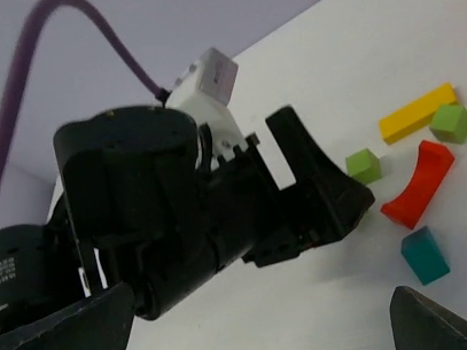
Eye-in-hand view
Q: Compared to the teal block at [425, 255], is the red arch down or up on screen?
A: Up.
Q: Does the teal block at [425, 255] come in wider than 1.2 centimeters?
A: Yes.
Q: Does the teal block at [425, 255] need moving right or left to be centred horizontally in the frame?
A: Left.
